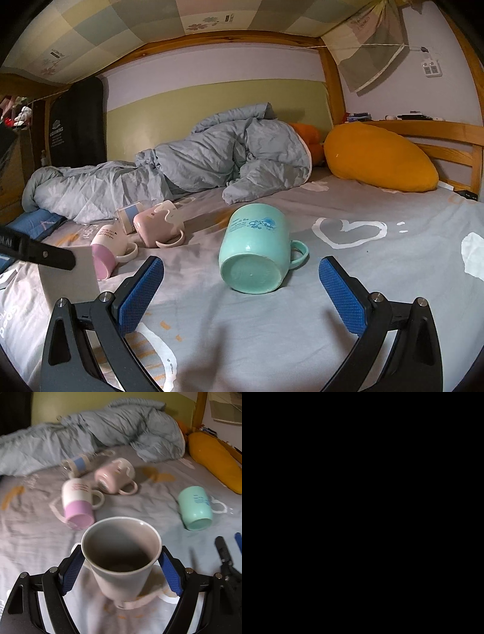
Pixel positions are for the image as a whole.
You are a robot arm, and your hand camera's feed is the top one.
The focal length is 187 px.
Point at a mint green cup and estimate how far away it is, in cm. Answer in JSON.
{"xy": [257, 250], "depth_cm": 18.1}
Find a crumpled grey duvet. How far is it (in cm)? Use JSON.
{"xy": [181, 169], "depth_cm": 65.1}
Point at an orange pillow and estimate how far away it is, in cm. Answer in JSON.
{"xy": [382, 157], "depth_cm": 45.5}
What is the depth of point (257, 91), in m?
0.935
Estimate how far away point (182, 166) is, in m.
0.652
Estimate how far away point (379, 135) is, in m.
0.473
